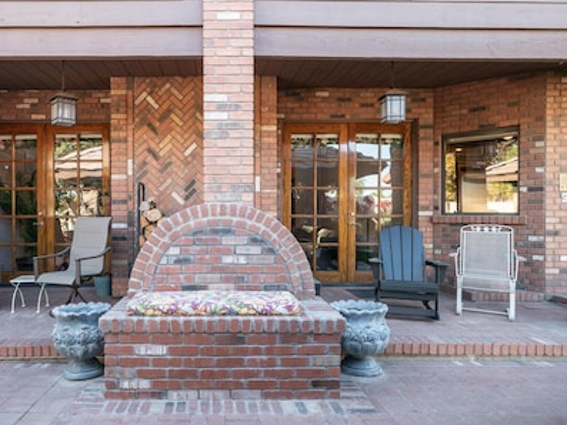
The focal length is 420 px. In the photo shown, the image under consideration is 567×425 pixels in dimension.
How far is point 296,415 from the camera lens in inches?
101

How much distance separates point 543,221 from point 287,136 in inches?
129

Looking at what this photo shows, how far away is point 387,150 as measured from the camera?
20.7ft

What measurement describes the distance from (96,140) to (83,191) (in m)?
0.75

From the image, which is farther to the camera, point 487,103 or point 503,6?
point 487,103

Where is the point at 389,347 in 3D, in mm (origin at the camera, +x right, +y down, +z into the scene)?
(846, 1113, 3620)

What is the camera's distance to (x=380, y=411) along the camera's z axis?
270 cm

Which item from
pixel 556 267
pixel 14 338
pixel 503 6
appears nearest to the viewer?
pixel 14 338

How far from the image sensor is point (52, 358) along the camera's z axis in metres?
3.20

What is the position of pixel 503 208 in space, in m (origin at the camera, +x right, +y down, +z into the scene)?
(2.81, -0.04, 5.94)

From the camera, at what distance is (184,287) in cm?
325

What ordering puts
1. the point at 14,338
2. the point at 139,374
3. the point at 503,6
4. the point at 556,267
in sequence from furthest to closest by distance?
the point at 556,267 > the point at 503,6 > the point at 14,338 > the point at 139,374

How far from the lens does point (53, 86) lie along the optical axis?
5262mm

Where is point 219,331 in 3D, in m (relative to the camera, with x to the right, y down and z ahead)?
(-0.42, 0.77, 2.68)

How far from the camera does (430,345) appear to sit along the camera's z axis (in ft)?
12.0

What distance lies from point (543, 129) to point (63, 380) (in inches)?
229

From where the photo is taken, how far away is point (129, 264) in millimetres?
5060

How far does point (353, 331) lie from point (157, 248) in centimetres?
160

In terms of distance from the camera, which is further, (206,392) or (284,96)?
(284,96)

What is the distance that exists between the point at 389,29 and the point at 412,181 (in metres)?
2.83

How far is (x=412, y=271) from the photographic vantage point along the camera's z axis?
4.67 meters

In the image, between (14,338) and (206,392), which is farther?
(14,338)

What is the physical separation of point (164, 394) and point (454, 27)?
3848 millimetres
